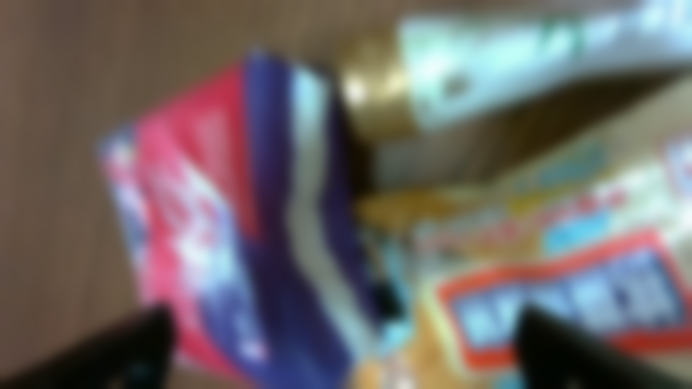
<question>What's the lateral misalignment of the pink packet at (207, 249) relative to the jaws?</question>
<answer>Roughly 5.6 cm to the left.</answer>
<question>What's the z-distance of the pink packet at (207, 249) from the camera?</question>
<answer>Roughly 14.4 cm.</answer>
